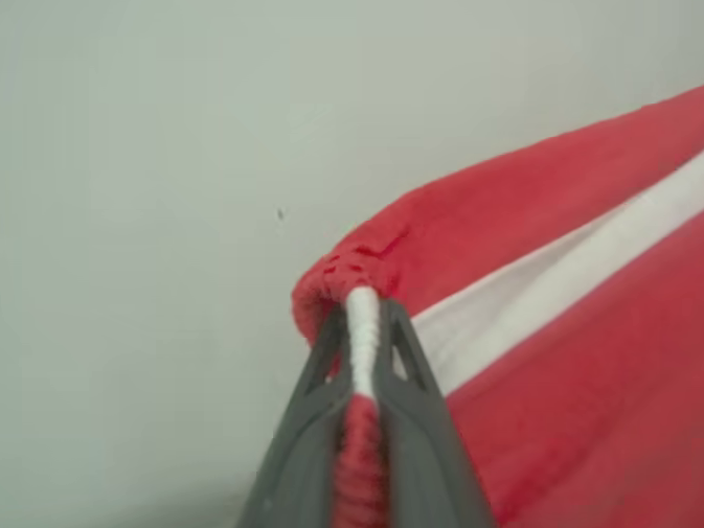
Estimate the camera's range to point (26,88).
About 14.0 in.
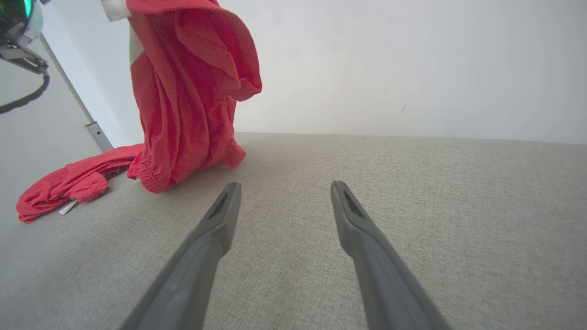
Estimate the camera's range to the garment @ (183,101).
About 9.7 in.
